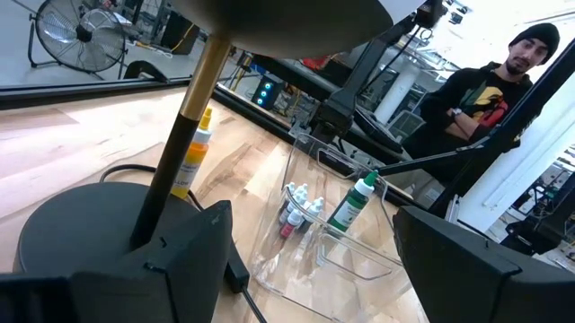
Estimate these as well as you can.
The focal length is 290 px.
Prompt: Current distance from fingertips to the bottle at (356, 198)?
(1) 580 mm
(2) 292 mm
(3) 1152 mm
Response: 2

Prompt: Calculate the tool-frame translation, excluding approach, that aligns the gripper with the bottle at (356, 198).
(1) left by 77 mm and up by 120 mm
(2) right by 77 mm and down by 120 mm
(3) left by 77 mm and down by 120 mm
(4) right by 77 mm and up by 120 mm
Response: 2

